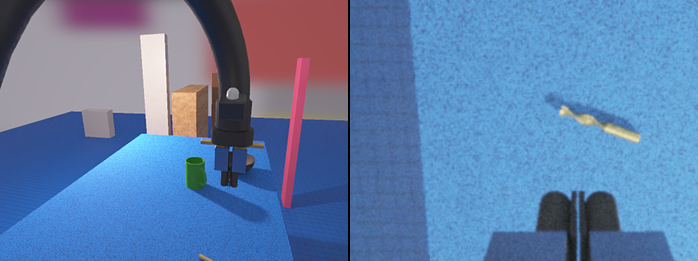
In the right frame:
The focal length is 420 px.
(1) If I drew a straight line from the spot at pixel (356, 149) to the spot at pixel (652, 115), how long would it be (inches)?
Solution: approx. 43.8 inches
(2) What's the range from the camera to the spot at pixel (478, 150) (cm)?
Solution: approx. 42.4 centimeters
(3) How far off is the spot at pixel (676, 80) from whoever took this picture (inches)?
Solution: approx. 14.9 inches
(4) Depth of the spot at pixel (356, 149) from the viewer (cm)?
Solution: approx. 132.0 centimeters
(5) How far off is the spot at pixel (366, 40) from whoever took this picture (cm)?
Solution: approx. 120.0 centimeters
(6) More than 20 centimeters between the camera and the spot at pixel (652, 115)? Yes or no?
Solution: yes
